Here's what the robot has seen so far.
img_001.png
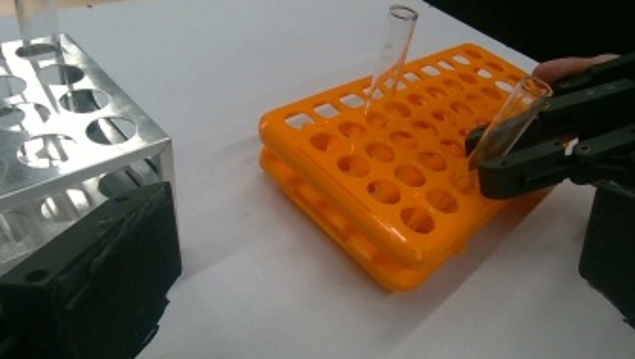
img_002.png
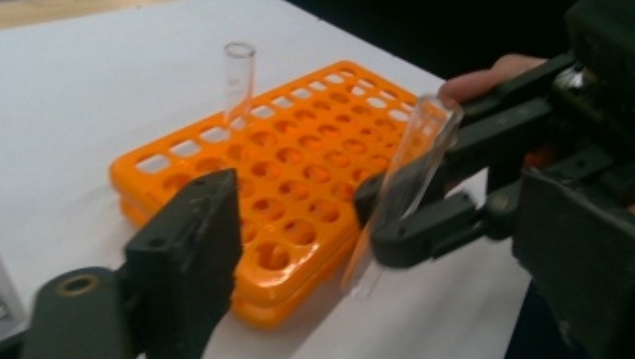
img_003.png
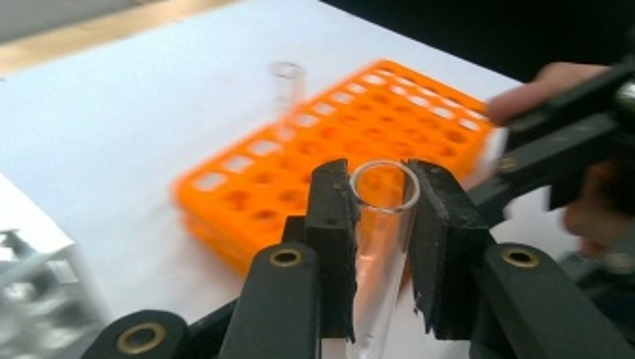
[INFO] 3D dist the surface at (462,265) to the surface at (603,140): 122 mm
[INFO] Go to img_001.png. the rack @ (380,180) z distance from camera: 214 mm
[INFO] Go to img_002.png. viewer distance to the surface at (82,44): 404 mm
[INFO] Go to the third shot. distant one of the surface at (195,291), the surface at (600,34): The surface at (600,34)
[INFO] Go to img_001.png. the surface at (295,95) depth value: 346 mm
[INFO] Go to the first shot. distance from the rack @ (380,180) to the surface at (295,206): 65 mm
